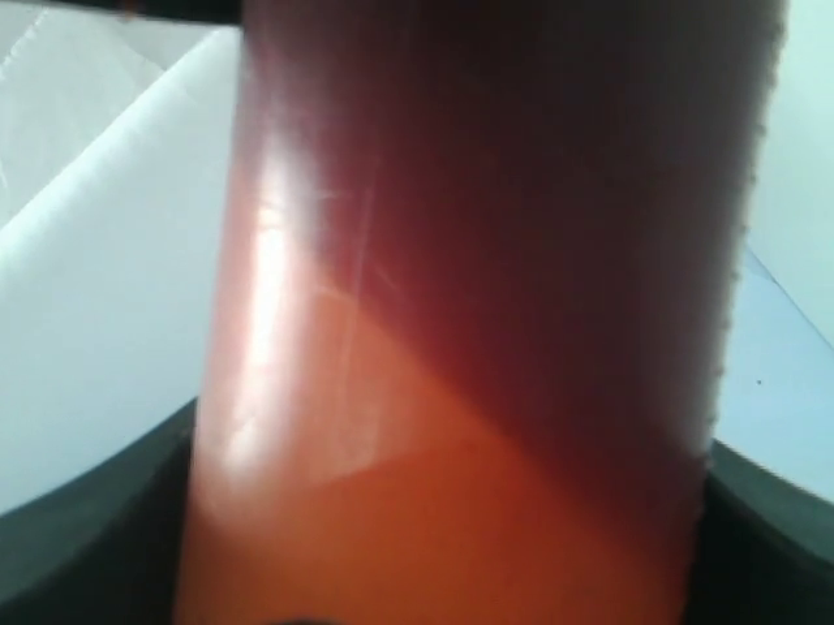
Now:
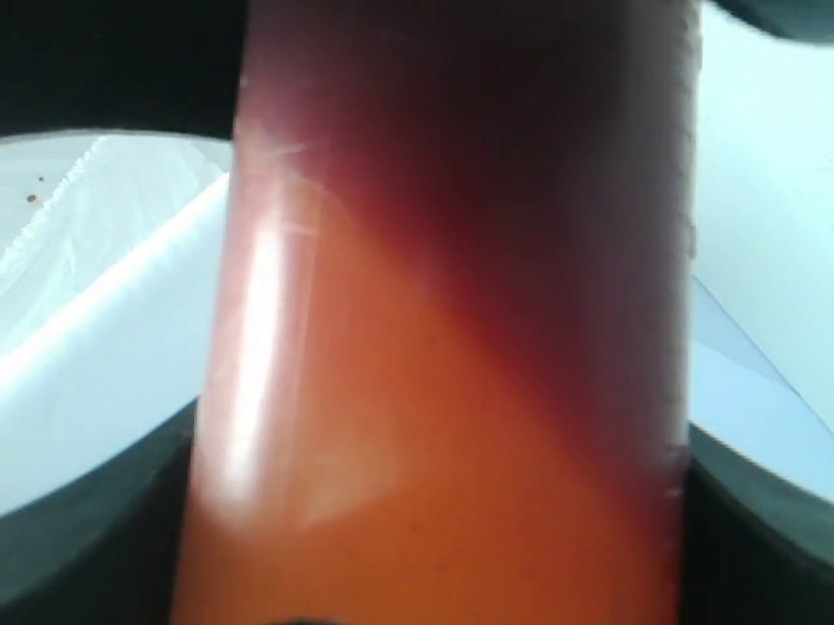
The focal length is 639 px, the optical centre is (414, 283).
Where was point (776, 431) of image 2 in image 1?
[753, 327]
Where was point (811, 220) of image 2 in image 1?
[802, 110]
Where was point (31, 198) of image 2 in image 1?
out of view
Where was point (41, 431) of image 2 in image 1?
out of view
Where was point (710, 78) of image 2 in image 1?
out of view
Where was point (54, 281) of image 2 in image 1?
out of view
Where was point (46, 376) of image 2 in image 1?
out of view
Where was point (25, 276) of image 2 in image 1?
out of view
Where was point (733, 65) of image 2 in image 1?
out of view
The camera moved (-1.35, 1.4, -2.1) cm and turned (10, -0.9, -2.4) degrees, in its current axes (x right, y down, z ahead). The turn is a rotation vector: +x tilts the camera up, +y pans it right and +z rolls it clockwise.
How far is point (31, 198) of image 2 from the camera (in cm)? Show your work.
Match in image 1: out of view, so can't triangulate
Depth ~ 36.4 cm
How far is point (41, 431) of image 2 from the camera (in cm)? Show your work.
Match in image 1: out of view, so can't triangulate
Depth ~ 34.2 cm
